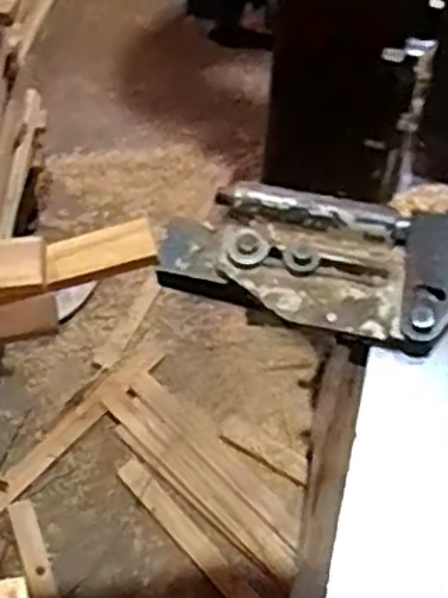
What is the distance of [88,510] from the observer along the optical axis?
4.507 ft

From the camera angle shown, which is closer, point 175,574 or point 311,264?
point 311,264

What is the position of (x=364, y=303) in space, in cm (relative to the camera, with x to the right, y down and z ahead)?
(10.9, 0.5, 66.0)

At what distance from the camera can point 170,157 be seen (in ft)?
5.694

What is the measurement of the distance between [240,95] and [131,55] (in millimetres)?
251

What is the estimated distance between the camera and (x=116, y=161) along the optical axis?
1.740 m

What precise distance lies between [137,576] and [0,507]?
25.7 cm

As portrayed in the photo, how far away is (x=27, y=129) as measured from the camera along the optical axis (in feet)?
4.856

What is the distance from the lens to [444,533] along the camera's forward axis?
1.894 ft

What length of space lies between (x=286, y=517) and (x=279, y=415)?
188 millimetres

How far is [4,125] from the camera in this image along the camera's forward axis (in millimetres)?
1403

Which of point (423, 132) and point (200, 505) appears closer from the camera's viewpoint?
point (423, 132)

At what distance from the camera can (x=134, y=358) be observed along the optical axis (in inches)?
59.69

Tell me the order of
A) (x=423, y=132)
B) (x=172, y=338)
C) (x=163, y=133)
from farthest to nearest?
(x=163, y=133) → (x=172, y=338) → (x=423, y=132)

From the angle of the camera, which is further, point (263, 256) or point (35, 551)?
point (35, 551)

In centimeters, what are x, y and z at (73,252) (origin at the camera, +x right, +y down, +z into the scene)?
(-12.2, -3.7, 68.0)

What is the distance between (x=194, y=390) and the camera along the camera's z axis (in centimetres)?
148.9

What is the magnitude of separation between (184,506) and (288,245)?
0.815m

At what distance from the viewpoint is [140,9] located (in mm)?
1845

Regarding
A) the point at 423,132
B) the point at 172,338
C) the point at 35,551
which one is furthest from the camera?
the point at 172,338

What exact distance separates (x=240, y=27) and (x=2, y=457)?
2.625ft

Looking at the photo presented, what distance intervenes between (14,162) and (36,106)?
0.400 ft

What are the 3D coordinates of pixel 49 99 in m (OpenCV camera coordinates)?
(-0.384, -0.432, 1.871)
